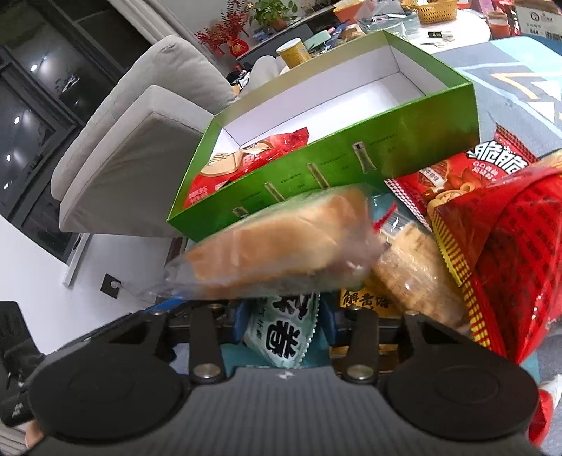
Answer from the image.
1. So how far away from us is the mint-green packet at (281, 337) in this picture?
Roughly 12.3 centimeters
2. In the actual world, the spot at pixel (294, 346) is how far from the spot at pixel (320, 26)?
Roughly 233.3 centimeters
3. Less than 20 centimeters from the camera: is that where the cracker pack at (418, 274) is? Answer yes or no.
Yes
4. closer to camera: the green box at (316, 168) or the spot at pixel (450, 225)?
The spot at pixel (450, 225)
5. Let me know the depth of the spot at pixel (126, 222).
Roughly 66.0 centimeters
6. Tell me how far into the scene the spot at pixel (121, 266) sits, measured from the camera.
Roughly 100.6 centimeters
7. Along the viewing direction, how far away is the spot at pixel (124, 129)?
Roughly 36.1 centimeters
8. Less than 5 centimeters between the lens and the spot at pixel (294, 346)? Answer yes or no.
No
